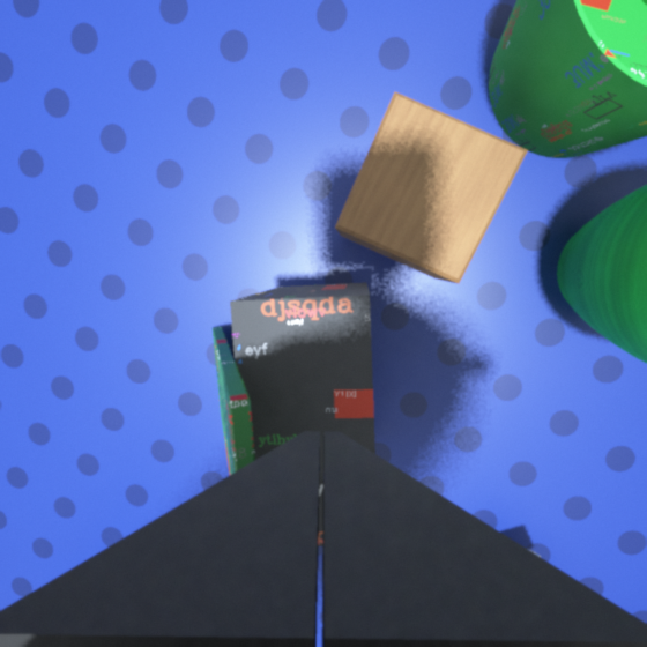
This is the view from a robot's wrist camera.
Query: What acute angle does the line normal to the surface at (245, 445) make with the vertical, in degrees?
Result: 24
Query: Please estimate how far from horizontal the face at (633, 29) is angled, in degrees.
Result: 0
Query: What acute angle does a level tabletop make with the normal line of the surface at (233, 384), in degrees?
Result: 0
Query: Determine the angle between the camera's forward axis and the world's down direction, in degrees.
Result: 11
